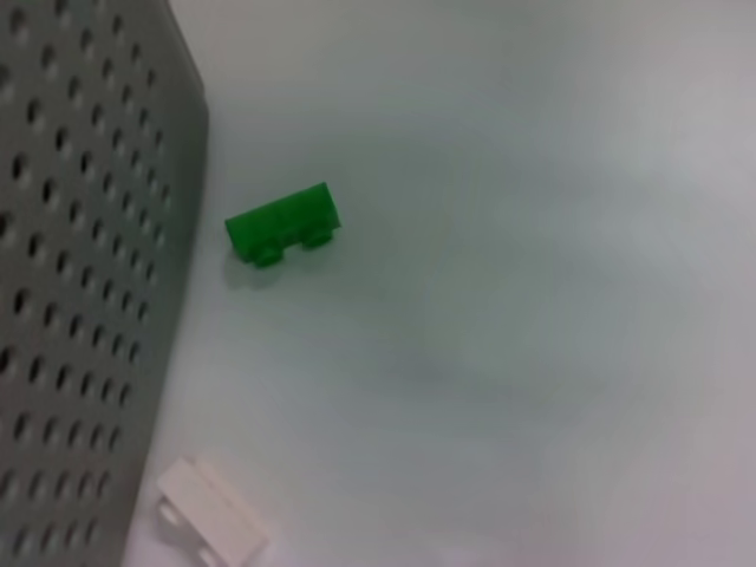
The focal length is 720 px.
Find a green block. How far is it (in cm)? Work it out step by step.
Position in the image: (285, 223)
Edge pixels: (233, 249), (336, 208)
Apparent size = √((336 − 233)² + (249 − 208)²) = 111 px
Actual size ≈ 3.2 cm
Distance = focal length × actual size / apparent size = 720 × 3.2 / 111 = 20.8 cm
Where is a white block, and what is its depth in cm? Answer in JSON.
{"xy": [214, 527], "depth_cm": 18.7}
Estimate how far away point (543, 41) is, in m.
0.232
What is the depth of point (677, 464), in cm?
19.7
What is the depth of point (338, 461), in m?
0.203
